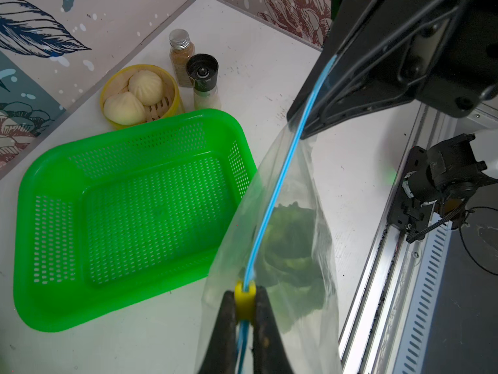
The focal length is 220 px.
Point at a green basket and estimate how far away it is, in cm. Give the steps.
Position in the image: (24, 226)
Endpoints: (98, 135), (157, 295)
Span in pixels = sqrt((157 - 98)^2 + (295 - 135)^2) = 171 px
Real span ≈ 27.2 cm
Distance from the camera = focal length * real span / span in pixels = 220 * 27.2 / 171 = 35.0 cm
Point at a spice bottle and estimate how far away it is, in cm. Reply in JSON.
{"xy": [180, 53], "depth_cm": 48.0}
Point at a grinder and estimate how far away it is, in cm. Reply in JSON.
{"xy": [202, 73], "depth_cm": 42.2}
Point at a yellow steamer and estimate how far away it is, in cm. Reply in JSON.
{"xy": [175, 96], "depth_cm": 47.0}
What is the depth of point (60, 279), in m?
0.36
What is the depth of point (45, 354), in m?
0.35
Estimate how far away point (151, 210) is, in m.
0.44
